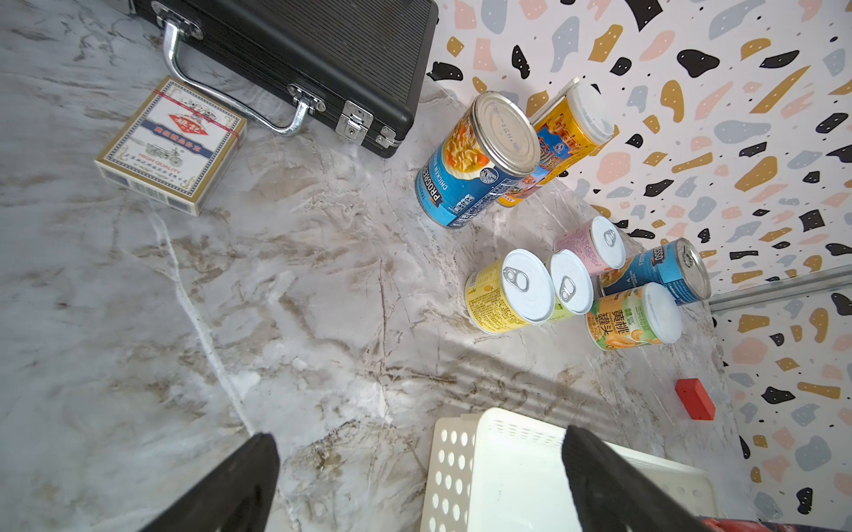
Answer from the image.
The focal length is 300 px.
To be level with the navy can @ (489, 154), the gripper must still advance 217 mm.
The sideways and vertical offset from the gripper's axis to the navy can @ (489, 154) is 61 mm to the right and 59 mm up.
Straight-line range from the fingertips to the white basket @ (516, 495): 268 mm.
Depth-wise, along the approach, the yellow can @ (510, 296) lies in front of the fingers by 189 mm.
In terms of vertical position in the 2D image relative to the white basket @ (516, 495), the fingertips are further up.
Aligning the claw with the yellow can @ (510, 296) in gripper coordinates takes 87 mm to the right and 60 mm down.
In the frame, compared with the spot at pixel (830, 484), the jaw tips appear higher.
